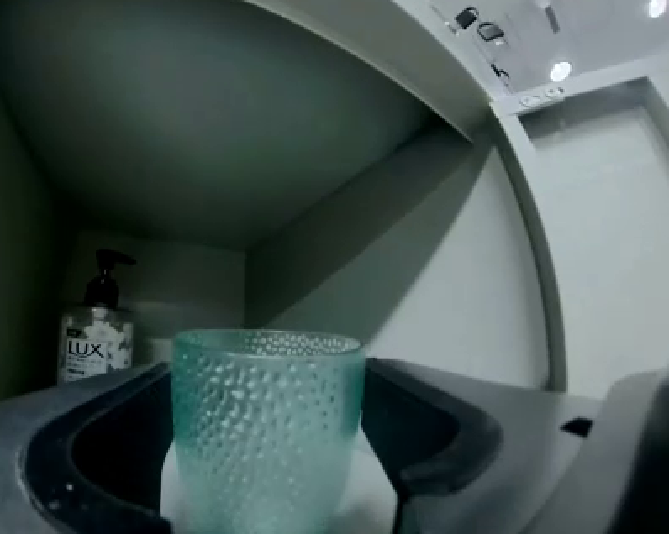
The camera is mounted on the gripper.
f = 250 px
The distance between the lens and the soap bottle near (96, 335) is 15 cm.
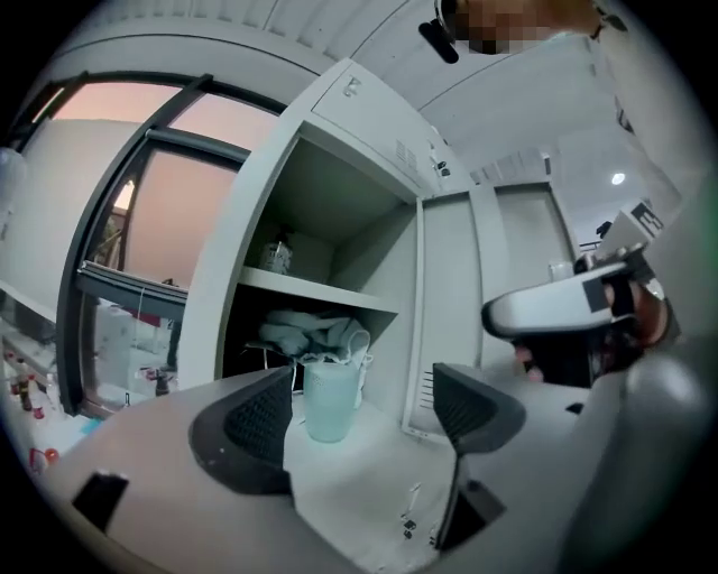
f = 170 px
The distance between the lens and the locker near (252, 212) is 13 cm.
